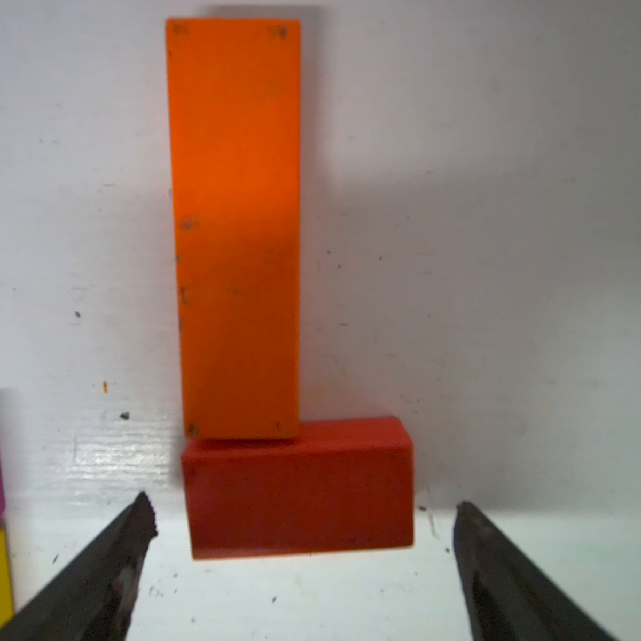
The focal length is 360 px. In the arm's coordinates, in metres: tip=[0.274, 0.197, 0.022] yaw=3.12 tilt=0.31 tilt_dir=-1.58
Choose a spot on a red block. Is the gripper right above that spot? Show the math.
Red block: at (297, 489)
Going straight down, the gripper lands at: (294, 523)
Error right in the image ≈ 0.001 m
Error up in the image ≈ 0.010 m
Image right, in the arm's axes = (cos(yaw), sin(yaw)) = (cos(3.12), sin(3.12)) = (-1.000, 0.022)
Image up, in the arm's axes = (-sin(yaw), cos(yaw)) = (-0.022, -1.000)
Move = error right × image right + error up × image up = 0.001 × (-1.000, 0.022) + 0.010 × (-0.022, -1.000) = (-0.001, -0.010) m
Target = tip + move = (0.274, 0.197) + (-0.001, -0.010) = (0.273, 0.187) m
Length of the move = √((-0.001)² + (-0.010)²) = 0.010 m
Lined up (within 0.02 m)? 0.010 < 0.02, so yes
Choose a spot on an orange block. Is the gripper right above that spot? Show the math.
Orange block: at (236, 221)
Going straight down, the gripper lands at: (294, 523)
Error right in the image ≈ -0.015 m
Error up in the image ≈ 0.073 m
Image right, in the arm's axes = (cos(yaw), sin(yaw)) = (cos(3.12), sin(3.12)) = (-1.000, 0.022)
Image up, in the arm's axes = (-sin(yaw), cos(yaw)) = (-0.022, -1.000)
Move = error right × image right + error up × image up = -0.015 × (-1.000, 0.022) + 0.073 × (-0.022, -1.000) = (0.013, -0.073) m
Target = tip + move = (0.274, 0.197) + (0.013, -0.073) = (0.287, 0.124) m
Length of the move = √(0.013² + (-0.073)²) = 0.074 m
Lined up (within 0.02 m)? 0.074 ≥ 0.02, so no
